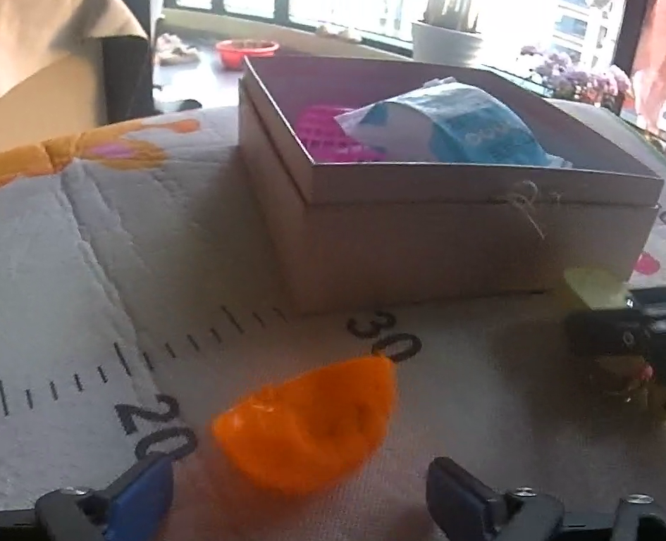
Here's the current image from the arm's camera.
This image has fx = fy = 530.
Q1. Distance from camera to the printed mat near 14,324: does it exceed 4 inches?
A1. Yep

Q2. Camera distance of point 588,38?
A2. Approx. 72.8 inches

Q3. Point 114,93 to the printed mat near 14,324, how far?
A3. Approx. 30.5 inches

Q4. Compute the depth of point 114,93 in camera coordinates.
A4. Approx. 33.4 inches

